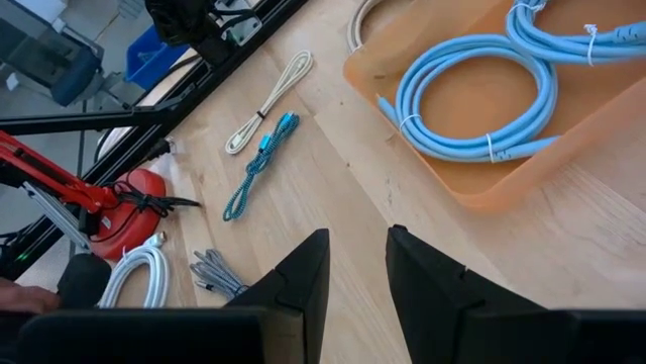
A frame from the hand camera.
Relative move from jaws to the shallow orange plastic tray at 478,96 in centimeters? 13.2 cm to the right, then 2.5 cm up, then 21.4 cm forward.
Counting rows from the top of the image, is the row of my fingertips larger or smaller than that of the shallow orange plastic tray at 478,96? Larger.
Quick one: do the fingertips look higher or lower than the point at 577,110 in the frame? Lower.
